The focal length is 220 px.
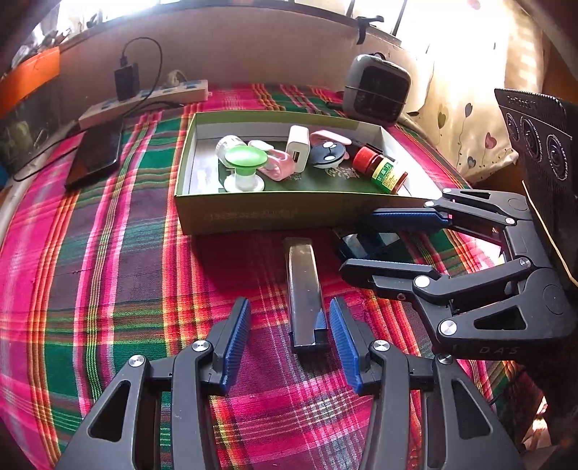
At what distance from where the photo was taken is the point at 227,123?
0.21 metres

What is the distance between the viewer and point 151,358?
9.7cm

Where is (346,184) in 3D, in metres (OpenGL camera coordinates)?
(0.057, 0.061, -0.211)

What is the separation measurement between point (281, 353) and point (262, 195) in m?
0.09

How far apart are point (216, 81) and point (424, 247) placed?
0.49 meters

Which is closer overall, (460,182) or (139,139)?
(139,139)

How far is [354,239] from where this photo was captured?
15.3cm

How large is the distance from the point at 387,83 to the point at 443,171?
185 mm

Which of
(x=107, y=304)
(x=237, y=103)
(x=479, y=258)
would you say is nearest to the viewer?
(x=107, y=304)

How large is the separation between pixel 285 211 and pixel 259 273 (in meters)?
0.04

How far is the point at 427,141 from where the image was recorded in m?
0.41

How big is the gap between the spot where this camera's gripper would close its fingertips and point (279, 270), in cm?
2.5

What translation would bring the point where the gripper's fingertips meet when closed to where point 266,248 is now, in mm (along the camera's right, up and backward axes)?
(-15, 33, -23)

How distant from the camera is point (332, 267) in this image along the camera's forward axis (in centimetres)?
15.5

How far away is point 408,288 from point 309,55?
0.52 metres

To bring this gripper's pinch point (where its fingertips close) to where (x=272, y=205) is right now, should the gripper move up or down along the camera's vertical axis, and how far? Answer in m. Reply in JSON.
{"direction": "up", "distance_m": 0.060}

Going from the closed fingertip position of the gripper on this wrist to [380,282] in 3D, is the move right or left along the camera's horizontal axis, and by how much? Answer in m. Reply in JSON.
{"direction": "right", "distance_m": 0.047}

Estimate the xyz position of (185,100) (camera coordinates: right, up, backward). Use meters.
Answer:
(-0.174, 0.245, -0.288)

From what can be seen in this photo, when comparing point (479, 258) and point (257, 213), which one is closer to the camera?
point (257, 213)

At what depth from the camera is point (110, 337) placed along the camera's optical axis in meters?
0.10

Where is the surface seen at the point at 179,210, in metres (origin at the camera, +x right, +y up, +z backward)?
(-0.065, 0.021, -0.121)

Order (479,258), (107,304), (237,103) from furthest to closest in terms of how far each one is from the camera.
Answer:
(237,103)
(479,258)
(107,304)

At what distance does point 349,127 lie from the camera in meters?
0.25

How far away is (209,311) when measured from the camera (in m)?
0.12

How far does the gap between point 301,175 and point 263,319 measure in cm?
13.9

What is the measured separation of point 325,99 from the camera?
399 mm

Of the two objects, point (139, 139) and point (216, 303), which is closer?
point (216, 303)
